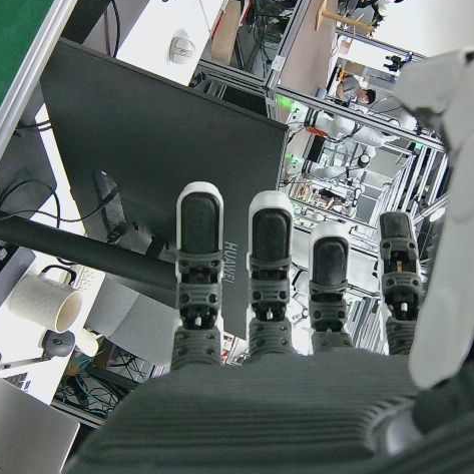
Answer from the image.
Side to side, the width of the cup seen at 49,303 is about 0.115 m.
